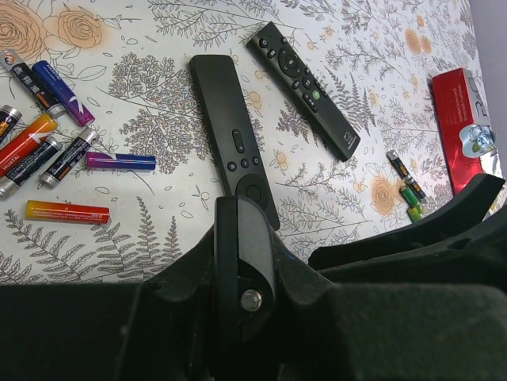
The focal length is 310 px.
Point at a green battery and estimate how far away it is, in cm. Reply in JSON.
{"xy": [407, 194], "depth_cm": 37.9}
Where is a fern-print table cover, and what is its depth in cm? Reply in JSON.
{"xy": [122, 51], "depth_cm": 22.0}
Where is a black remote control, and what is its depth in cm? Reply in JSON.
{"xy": [242, 172], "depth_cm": 24.5}
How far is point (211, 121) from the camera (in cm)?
23.7
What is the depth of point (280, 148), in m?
0.29
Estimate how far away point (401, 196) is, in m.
0.38
